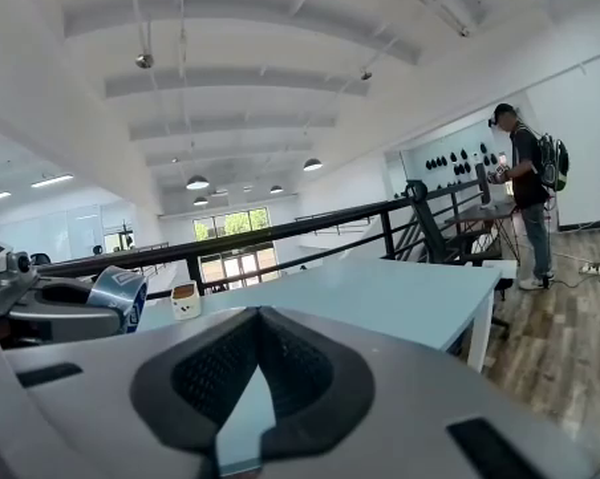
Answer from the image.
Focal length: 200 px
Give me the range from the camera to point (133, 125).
I'd say 293.4 centimeters.

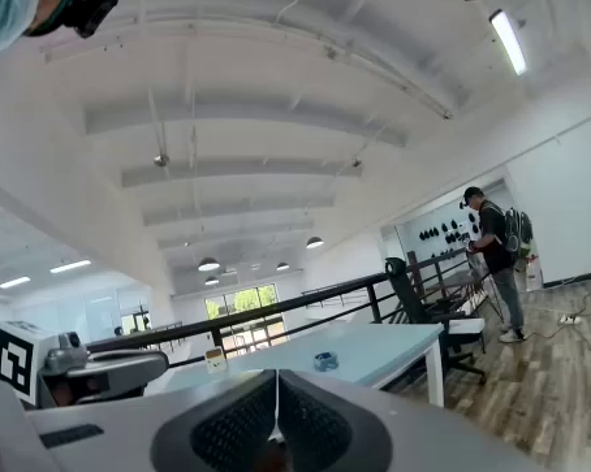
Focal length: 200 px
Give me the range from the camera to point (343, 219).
I'd say 678.3 centimeters.

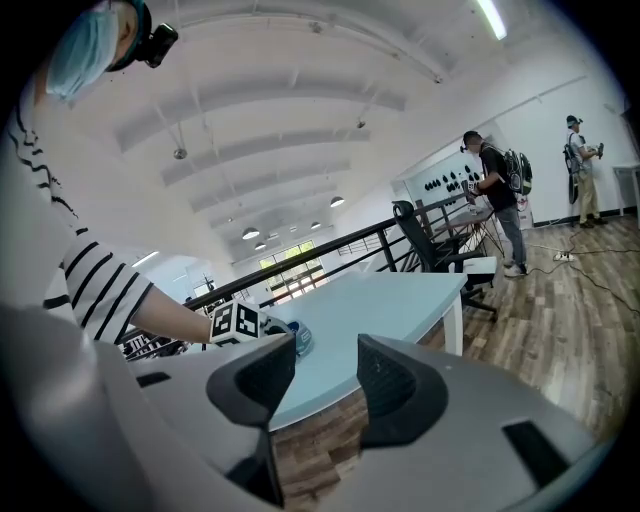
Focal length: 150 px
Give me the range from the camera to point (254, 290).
I'd say 600.9 centimeters.

